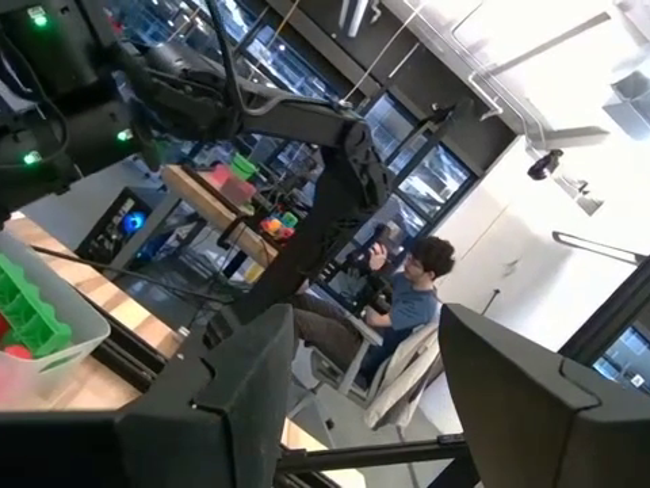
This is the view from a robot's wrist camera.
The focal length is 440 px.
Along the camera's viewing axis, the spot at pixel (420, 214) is 185 in out.
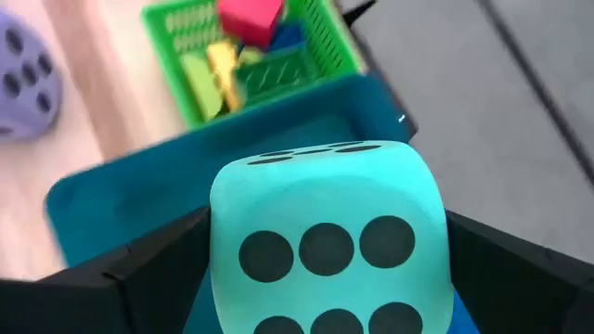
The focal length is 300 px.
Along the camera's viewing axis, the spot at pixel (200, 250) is 4 in out.
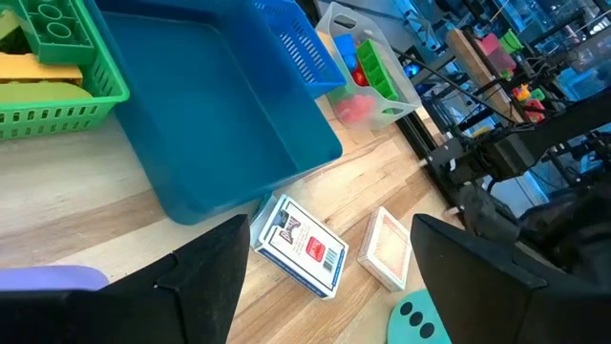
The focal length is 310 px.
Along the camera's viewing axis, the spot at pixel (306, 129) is 14 in out.
